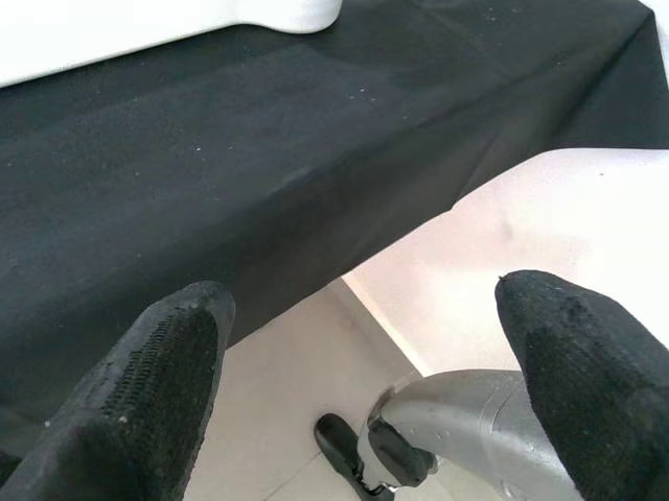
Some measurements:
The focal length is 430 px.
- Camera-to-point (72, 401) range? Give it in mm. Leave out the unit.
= 62
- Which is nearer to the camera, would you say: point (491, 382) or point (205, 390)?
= point (205, 390)
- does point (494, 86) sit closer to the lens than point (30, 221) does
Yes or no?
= No
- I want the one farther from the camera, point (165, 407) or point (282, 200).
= point (282, 200)
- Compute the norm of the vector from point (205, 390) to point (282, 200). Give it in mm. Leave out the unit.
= 132
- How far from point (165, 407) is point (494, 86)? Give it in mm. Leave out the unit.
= 277
